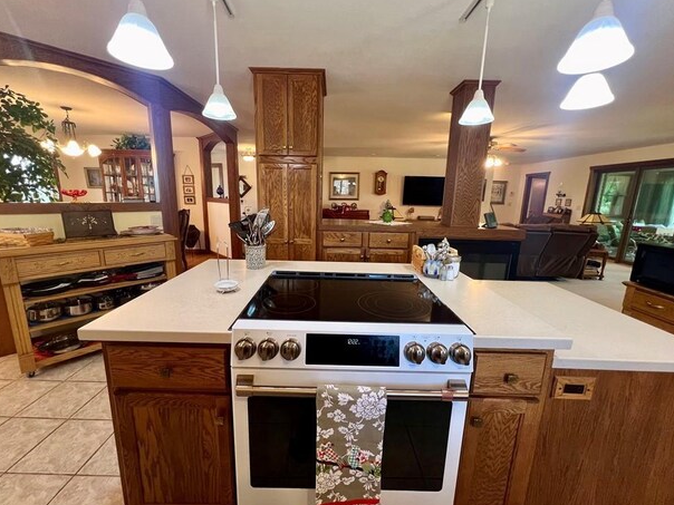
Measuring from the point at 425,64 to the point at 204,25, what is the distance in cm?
162

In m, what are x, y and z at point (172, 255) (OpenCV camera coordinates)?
(-1.51, 0.03, 2.57)

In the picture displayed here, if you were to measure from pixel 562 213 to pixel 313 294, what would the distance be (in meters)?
8.16

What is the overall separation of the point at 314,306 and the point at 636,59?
3039mm

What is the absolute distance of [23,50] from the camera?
199 cm

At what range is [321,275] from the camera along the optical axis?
4.98 feet

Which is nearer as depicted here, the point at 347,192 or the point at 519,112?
the point at 519,112

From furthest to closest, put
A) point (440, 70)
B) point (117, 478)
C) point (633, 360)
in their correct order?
point (440, 70) → point (117, 478) → point (633, 360)

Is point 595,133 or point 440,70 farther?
point 595,133

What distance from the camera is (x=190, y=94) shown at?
302 centimetres

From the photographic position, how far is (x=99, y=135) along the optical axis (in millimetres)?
5158

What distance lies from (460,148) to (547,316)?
1939mm

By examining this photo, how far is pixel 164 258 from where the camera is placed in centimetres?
252

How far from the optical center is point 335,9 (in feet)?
5.28

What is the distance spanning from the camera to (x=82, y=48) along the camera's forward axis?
2.09 m

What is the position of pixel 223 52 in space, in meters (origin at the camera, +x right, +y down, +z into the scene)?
(-0.85, -1.51, 2.12)

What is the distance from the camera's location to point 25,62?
2.03 meters

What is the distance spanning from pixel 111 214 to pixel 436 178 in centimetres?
738

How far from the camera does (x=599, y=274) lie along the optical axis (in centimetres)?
477

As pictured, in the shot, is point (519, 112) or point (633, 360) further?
point (519, 112)

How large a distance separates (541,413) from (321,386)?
2.56 feet

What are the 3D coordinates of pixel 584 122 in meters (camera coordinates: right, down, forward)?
(3.42, -1.81, 3.95)

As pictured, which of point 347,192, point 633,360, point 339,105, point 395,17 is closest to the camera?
point 633,360
